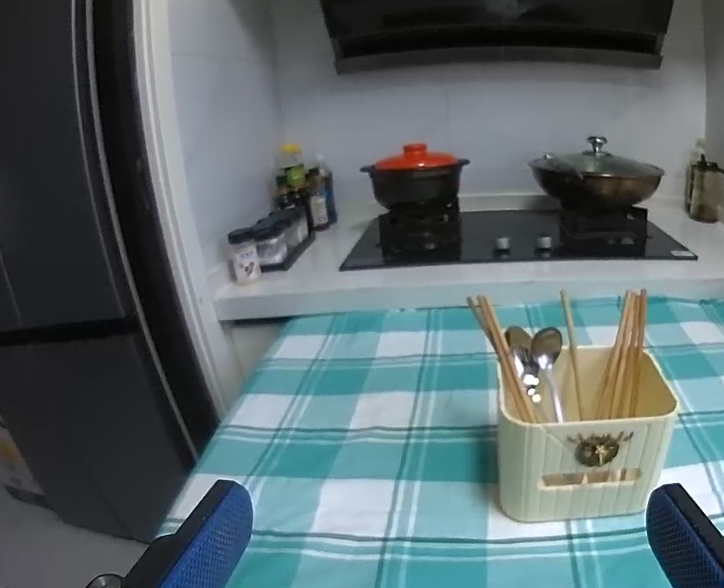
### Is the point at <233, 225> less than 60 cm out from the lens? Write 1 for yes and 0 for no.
0

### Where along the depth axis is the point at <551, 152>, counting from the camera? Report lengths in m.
1.239

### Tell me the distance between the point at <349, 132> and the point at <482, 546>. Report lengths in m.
1.196

